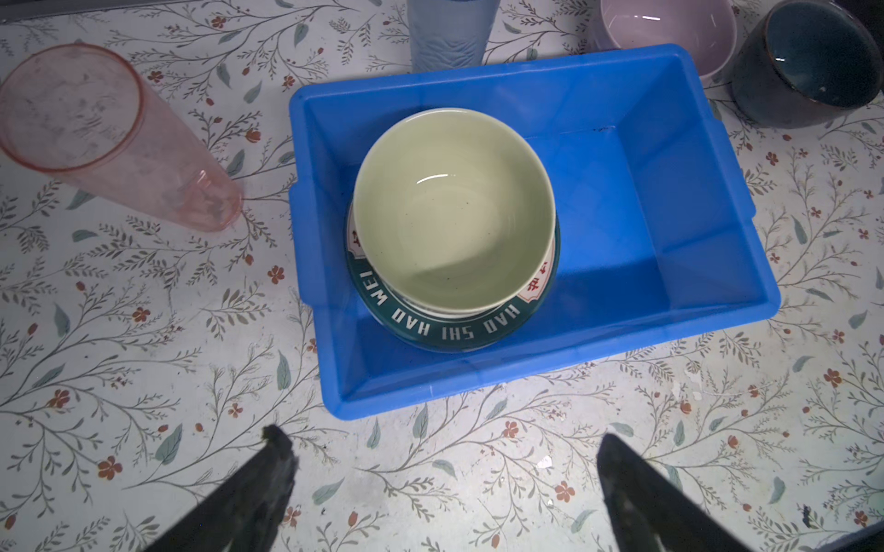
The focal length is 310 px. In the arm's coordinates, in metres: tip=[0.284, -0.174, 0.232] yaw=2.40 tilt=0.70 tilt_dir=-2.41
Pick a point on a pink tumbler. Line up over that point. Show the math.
Pink tumbler: pixel (130, 169)
Where the gripper would land: (425, 399)
Error right in the picture ≈ -0.191 m
Error up in the picture ≈ 0.138 m
Picture right, in the arm's axes = (cos(yaw), sin(yaw)) = (cos(2.40), sin(2.40)) = (-0.737, 0.675)
Picture up, in the arm's axes = (-sin(yaw), cos(yaw)) = (-0.675, -0.737)
Move = error right · picture right + error up · picture up = -0.191 · (-0.737, 0.675) + 0.138 · (-0.675, -0.737) = (0.048, -0.231) m
Goal = tip + move = (0.284, -0.174) + (0.048, -0.231) = (0.332, -0.405) m
Length of the move = √(0.048² + (-0.231)²) = 0.236 m
Already lined up (within 0.02 m)? 0.236 ≥ 0.02, so no
